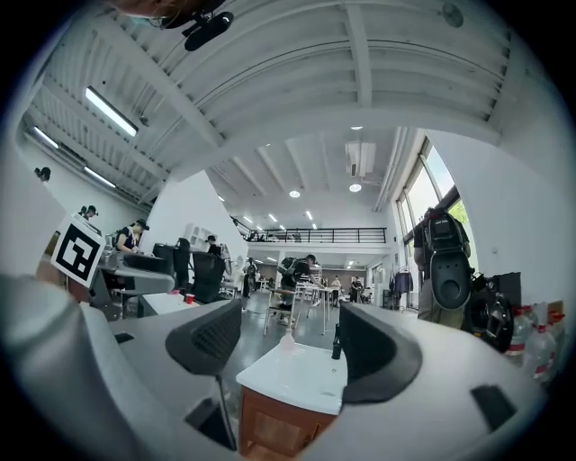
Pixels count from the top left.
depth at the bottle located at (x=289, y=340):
0.60 m.
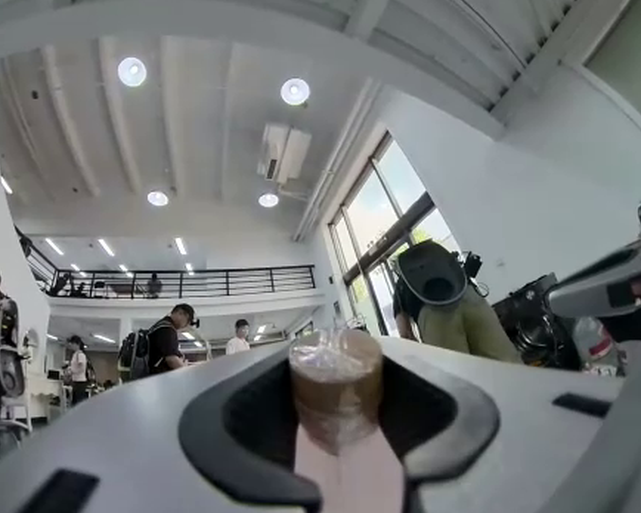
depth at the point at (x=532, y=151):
1.59 m.
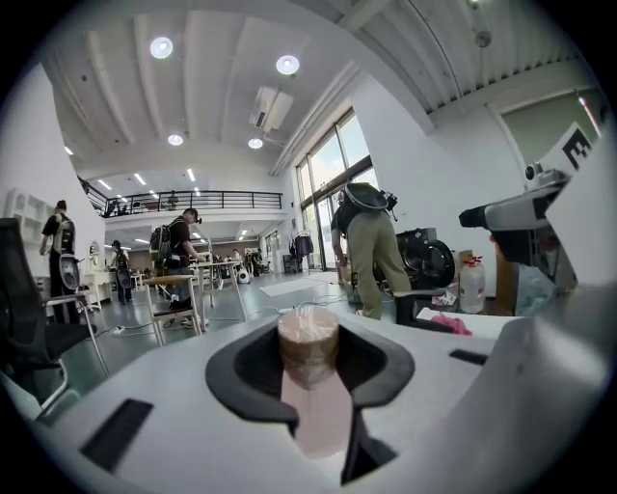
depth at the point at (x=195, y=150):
4.51 m.
